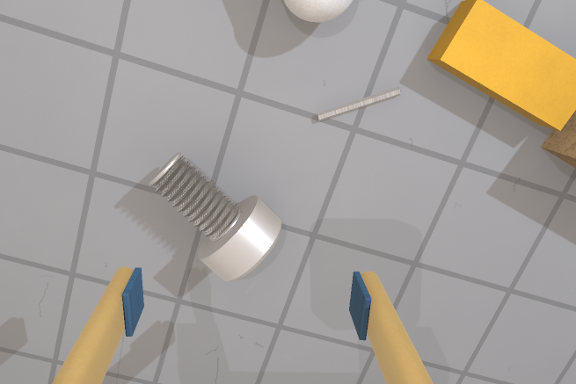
<question>how far till the fingertips are even with the block @ <513, 64>
a. 3.5 centimeters
b. 16.4 centimeters
c. 35.5 centimeters
d. 7.6 centimeters</question>
<answer>d</answer>
<question>Horizontal and vertical move so the jaws point at the driver bit?
a. right: 4.9 centimeters, then up: 4.3 centimeters
b. left: 4.9 centimeters, then down: 4.3 centimeters
c. left: 4.9 centimeters, then up: 4.3 centimeters
d. right: 4.9 centimeters, then down: 4.3 centimeters</question>
<answer>a</answer>
<question>What's the depth to the bolt?
a. 42.4 centimeters
b. 19.6 centimeters
c. 4.2 centimeters
d. 9.0 centimeters</question>
<answer>b</answer>
<question>In the wrist view, how should the gripper be shifted to sit in line with the block @ <513, 64>?
a. right: 10.9 centimeters, then down: 6.1 centimeters
b. right: 10.9 centimeters, then up: 6.1 centimeters
c. left: 10.9 centimeters, then down: 6.1 centimeters
d. left: 10.9 centimeters, then up: 6.1 centimeters</question>
<answer>b</answer>
<question>can u tell if the bolt is left or right of gripper
a. left
b. right</question>
<answer>a</answer>
<question>What horizontal-and-vertical displacement aligns the gripper with the spot at <317, 40>?
a. left: 3.0 centimeters, then up: 7.0 centimeters
b. right: 3.0 centimeters, then up: 7.0 centimeters
c. left: 3.0 centimeters, then down: 7.0 centimeters
d. right: 3.0 centimeters, then down: 7.0 centimeters</question>
<answer>b</answer>
